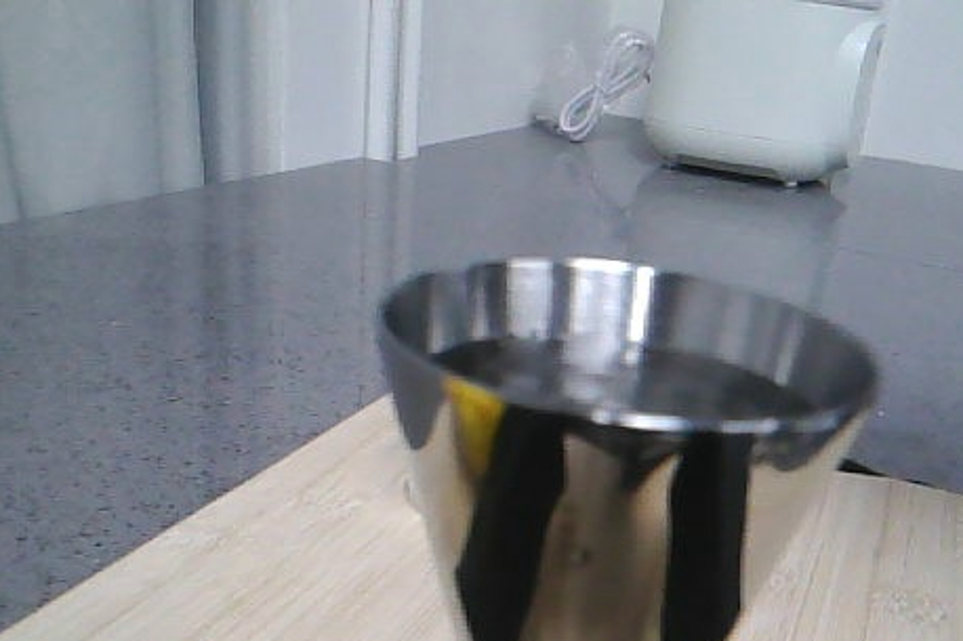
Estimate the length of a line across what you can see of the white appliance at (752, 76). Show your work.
Real span ≈ 20.1 cm
Endpoints: (656, 61), (867, 96)
Span in the image = √((867 − 656)² + (96 − 61)²) = 214 px
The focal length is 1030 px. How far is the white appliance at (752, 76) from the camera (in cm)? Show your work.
Depth = focal length × real span / span in the image = 1030 × 20.1 / 214 = 96.7 cm
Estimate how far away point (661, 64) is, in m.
1.000
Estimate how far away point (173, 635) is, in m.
0.236
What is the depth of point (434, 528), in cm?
9.6
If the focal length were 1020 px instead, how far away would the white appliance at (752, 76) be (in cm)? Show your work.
Depth = focal length × real span / span in the image = 1020 × 20.1 / 214 = 95.8 cm
